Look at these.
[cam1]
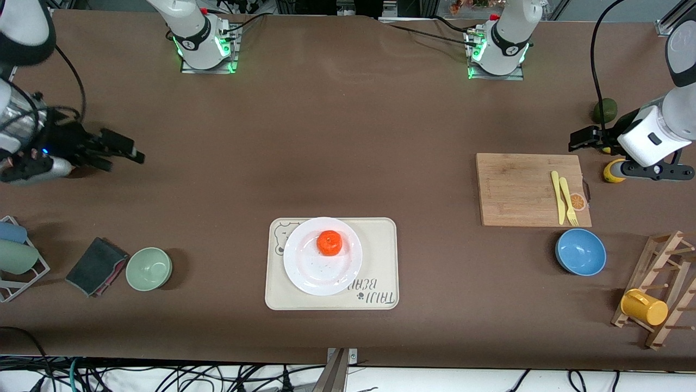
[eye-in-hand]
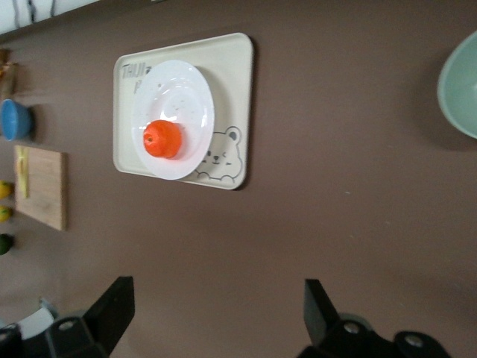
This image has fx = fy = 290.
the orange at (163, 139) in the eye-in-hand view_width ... 74 millimeters
